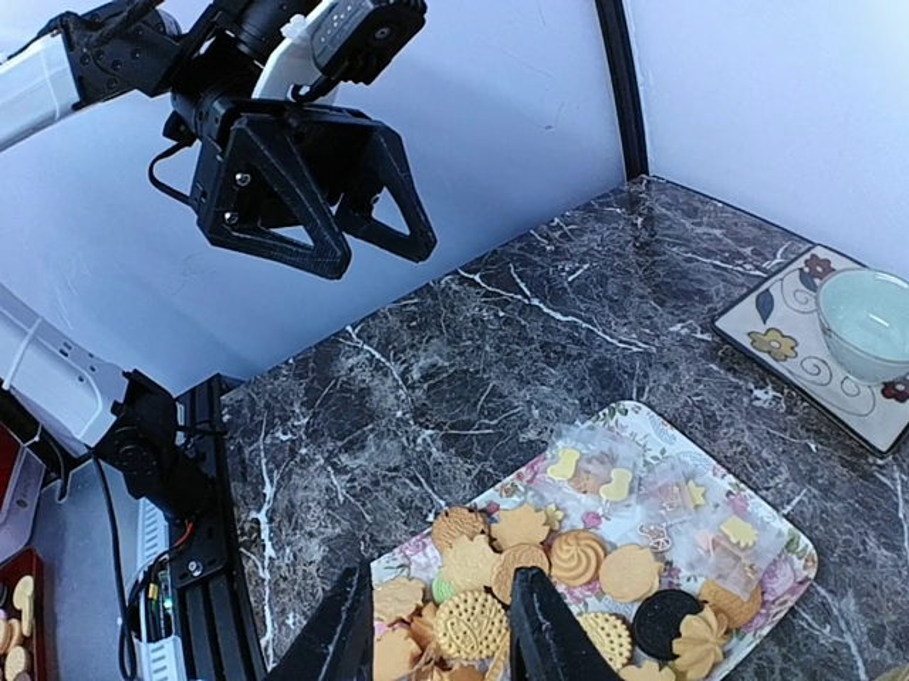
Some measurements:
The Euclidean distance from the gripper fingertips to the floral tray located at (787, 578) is 11.3 inches.
